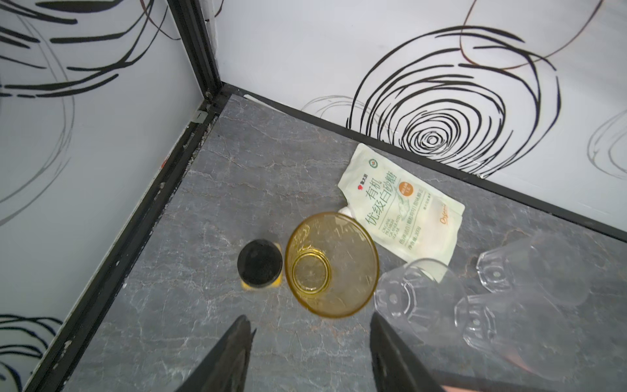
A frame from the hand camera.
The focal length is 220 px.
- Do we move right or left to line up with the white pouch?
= right
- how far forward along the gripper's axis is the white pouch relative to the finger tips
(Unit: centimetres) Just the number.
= 24.9
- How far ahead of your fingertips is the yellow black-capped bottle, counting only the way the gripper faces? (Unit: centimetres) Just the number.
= 10.1
